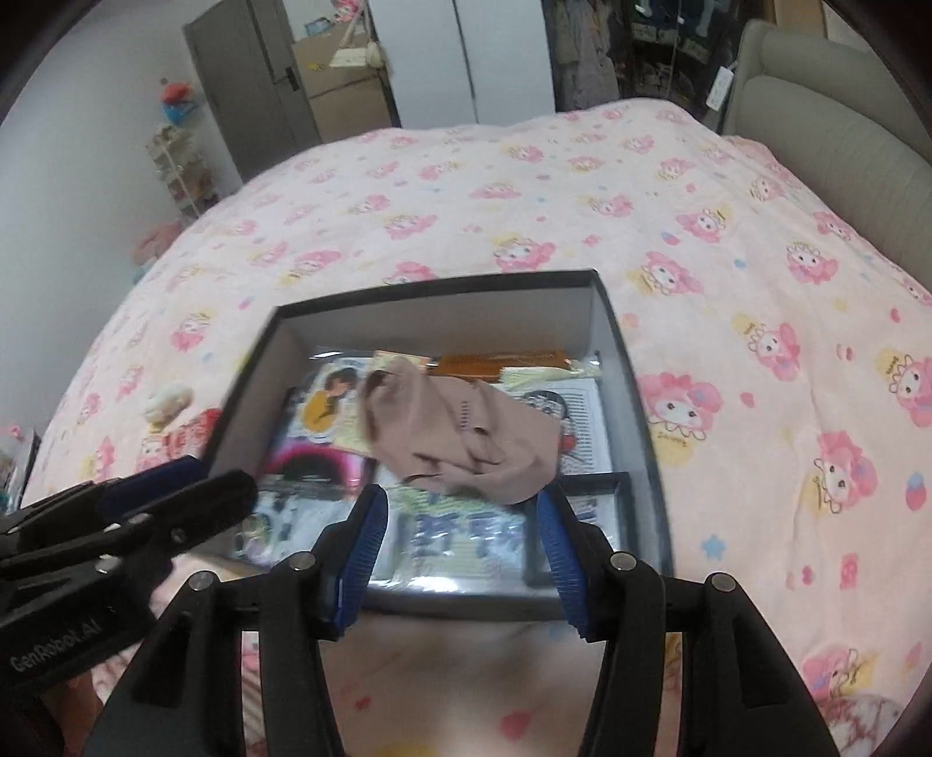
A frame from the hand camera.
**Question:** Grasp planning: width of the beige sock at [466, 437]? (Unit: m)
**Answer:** 0.085 m

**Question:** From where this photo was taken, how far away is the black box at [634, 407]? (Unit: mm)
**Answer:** Looks like 190 mm.

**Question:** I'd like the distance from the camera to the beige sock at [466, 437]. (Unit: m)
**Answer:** Depth: 0.237 m.

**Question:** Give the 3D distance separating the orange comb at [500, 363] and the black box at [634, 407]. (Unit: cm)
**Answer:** It comes to 14.8 cm.

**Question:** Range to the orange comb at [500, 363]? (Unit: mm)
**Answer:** I'd say 318 mm.

